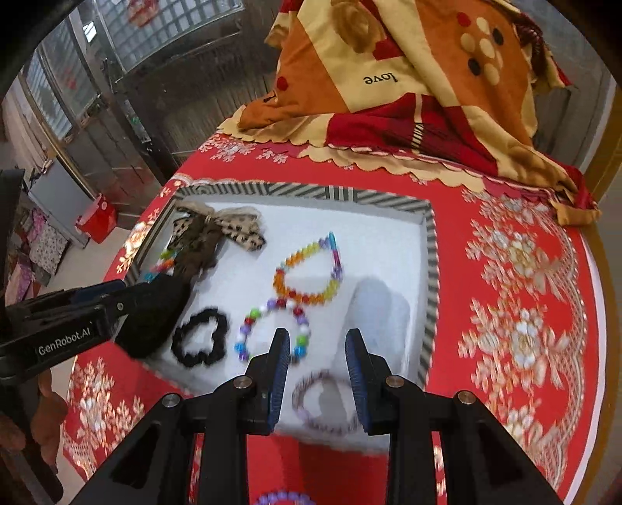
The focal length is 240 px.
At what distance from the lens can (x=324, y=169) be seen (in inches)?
12.21

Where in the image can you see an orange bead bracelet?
[307, 272]

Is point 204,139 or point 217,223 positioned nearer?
point 217,223

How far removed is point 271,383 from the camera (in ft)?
0.264

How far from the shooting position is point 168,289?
21.7 cm

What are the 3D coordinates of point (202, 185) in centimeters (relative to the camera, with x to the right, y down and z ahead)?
(-14.8, -11.9, 27.9)

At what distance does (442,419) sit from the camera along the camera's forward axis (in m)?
0.062

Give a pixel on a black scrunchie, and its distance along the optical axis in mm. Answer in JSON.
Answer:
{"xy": [200, 338], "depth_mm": 216}

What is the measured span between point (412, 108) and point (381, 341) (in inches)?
14.65

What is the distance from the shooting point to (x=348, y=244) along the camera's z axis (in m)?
0.242

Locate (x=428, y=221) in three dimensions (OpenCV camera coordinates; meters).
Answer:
(0.113, -0.053, 0.214)

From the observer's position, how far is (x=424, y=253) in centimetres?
22.2

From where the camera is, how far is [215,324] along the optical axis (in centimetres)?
22.0

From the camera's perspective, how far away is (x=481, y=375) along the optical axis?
165mm

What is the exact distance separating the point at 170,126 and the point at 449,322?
3.724ft

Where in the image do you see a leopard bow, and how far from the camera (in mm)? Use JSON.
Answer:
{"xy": [225, 228], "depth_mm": 255}

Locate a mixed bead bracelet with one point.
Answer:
(272, 326)

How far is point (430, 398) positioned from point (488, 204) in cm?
29.9

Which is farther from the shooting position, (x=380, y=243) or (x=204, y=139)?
(x=204, y=139)

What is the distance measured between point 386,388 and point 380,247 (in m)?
0.181

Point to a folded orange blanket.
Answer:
(408, 78)

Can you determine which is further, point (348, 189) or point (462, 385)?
point (348, 189)

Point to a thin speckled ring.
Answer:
(323, 404)
